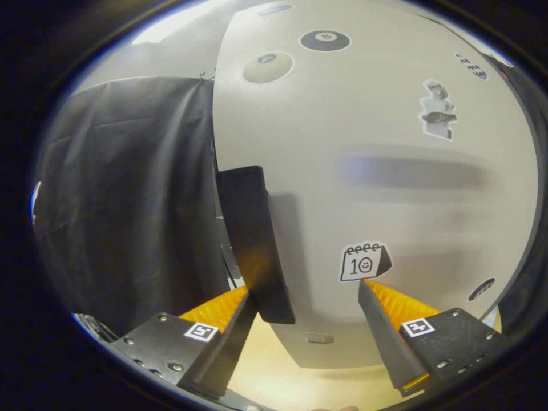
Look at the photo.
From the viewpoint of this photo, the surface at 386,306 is 8.7 cm away.
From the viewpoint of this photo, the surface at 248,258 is 12.3 cm away.
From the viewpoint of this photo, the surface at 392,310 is 8.1 cm away.
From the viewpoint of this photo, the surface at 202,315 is 9.5 cm away.
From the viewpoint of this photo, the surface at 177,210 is 50.0 cm away.
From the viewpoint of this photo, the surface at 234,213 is 11.7 cm away.
